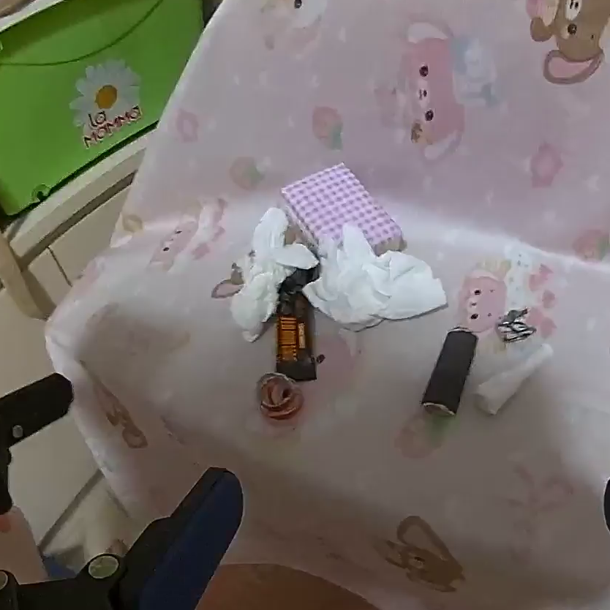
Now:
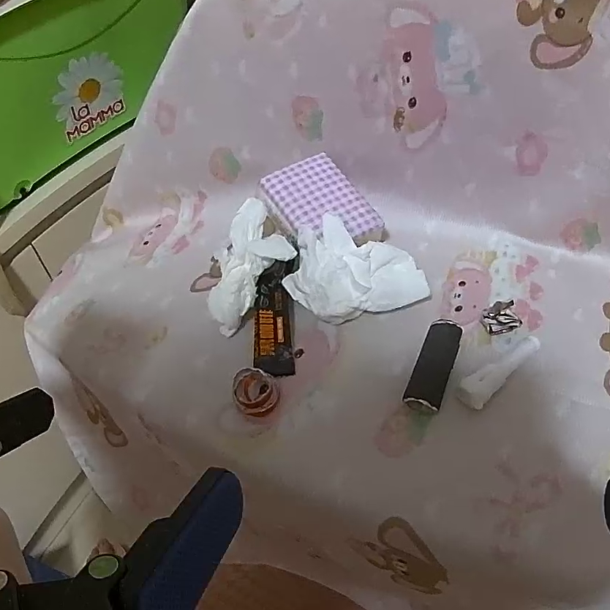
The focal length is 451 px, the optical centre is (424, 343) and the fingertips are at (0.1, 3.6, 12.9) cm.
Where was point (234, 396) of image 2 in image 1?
[257, 400]
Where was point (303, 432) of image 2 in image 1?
[325, 435]
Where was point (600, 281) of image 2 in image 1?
out of view
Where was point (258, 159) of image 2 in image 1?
[279, 169]
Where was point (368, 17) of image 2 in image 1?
[386, 31]
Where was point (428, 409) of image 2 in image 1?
[445, 413]
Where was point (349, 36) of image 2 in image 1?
[368, 50]
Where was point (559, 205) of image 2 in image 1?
[574, 216]
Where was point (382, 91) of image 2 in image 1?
[400, 103]
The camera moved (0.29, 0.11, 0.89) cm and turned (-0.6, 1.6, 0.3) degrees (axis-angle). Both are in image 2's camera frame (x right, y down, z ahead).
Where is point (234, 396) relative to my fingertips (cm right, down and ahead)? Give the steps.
Same point in image 1: (257, 400)
Lens distortion: too large to triangulate
Depth ≈ 21.2 cm
Right of the camera ≈ -9.6 cm
Down from the camera ≈ 2.7 cm
From the fingertips = (right, down, depth) - fingertips = (-9.6, 2.7, 21.2) - (0.1, 3.6, 12.9) = (-9.7, -0.9, 8.3) cm
Is that point where the fingertips would close? no
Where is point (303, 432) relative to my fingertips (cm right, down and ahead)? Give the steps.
Same point in image 1: (325, 435)
Lens distortion: small
Without the rotation = (325, 435) rotated by (0.6, -1.6, -0.3) degrees = (312, 431)
Shift in x = 312 - 303 = 9 px, too small to triangulate
Depth ≈ 20.1 cm
Right of the camera ≈ -5.7 cm
Down from the camera ≈ 4.1 cm
From the fingertips = (right, down, depth) - fingertips = (-5.7, 4.1, 20.1) - (0.1, 3.6, 12.9) = (-5.8, 0.5, 7.2) cm
Is that point where the fingertips would close? no
